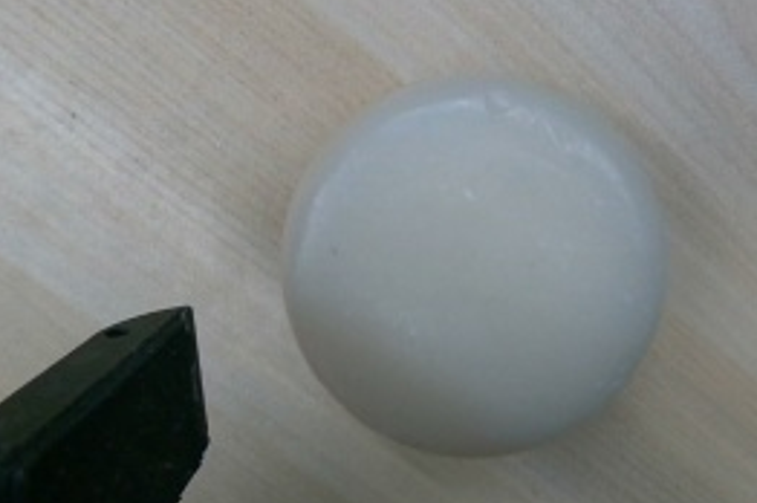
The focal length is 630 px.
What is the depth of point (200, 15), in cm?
12.4
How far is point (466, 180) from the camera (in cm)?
9.9
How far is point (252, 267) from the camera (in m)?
0.135
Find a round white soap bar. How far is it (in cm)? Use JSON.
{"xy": [478, 261], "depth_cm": 10.0}
